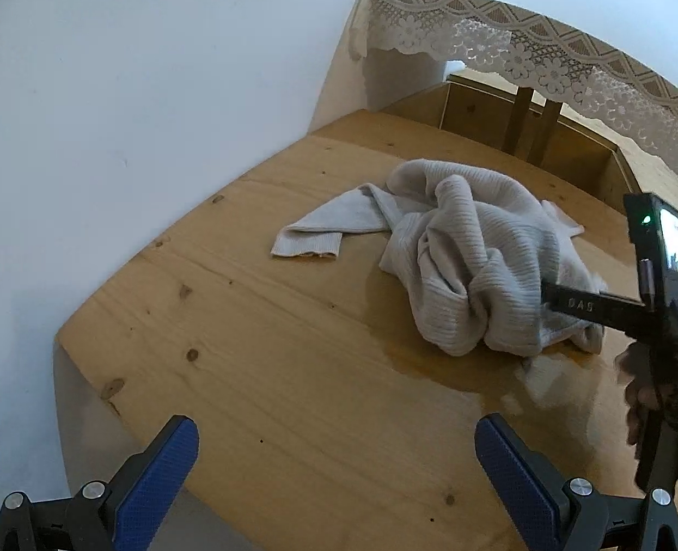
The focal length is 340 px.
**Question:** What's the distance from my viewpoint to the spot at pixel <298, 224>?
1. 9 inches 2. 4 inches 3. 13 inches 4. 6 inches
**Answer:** 3.

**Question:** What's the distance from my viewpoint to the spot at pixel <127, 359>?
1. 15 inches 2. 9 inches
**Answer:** 2.

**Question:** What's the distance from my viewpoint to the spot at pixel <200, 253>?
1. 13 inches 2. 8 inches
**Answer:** 1.

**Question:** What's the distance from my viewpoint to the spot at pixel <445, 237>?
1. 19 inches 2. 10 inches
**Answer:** 2.

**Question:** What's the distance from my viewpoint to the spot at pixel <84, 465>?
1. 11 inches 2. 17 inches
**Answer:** 1.

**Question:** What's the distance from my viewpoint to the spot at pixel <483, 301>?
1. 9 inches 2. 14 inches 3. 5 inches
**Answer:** 1.

